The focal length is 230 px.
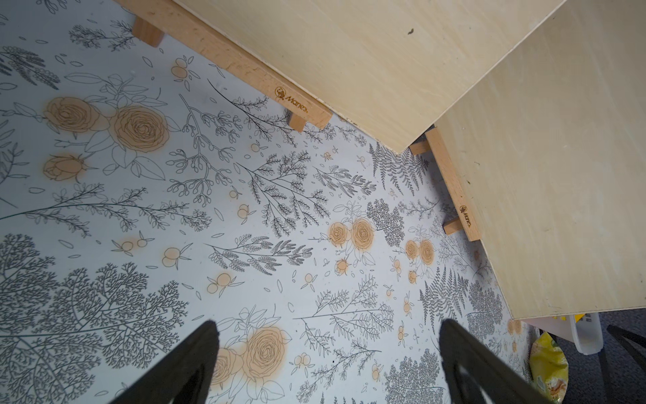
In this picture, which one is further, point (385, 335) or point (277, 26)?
point (385, 335)

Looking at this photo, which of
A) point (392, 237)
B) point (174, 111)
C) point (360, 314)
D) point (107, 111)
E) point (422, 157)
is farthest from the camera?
point (422, 157)

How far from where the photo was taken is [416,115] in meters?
0.265

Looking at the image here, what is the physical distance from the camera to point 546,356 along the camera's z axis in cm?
50.5

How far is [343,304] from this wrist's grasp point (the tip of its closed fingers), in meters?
0.195

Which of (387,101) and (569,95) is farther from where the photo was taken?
(569,95)

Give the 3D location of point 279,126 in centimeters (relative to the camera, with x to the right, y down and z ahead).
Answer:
(-5.6, -8.3, 27.1)

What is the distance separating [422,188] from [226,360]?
37.0 cm

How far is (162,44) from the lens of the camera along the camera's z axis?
0.704ft

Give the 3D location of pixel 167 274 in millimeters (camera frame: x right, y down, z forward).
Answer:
(-132, 58, 187)

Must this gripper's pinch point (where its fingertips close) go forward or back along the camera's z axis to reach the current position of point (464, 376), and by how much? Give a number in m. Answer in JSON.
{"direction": "back", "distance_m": 0.017}

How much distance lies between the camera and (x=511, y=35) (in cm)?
21.1

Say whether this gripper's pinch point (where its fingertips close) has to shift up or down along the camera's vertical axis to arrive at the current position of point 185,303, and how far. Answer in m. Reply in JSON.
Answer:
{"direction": "down", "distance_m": 0.031}

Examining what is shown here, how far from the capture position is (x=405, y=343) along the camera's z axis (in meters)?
0.323

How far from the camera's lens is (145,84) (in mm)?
202

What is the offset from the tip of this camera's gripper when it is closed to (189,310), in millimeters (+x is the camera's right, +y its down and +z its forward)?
(-116, 37, 97)

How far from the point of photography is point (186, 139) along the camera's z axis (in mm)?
213

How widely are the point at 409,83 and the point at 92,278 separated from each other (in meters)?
0.314

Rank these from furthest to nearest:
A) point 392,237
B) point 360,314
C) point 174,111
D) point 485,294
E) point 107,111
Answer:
point 485,294 → point 392,237 → point 360,314 → point 174,111 → point 107,111

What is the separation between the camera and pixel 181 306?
0.189 meters

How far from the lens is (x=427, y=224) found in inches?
15.90

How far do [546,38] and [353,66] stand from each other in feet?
0.895

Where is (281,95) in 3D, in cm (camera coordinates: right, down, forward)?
(-4.4, -9.6, 22.0)

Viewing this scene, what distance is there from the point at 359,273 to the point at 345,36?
0.248 meters

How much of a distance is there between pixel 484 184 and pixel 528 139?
79mm

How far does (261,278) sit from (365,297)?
0.143m
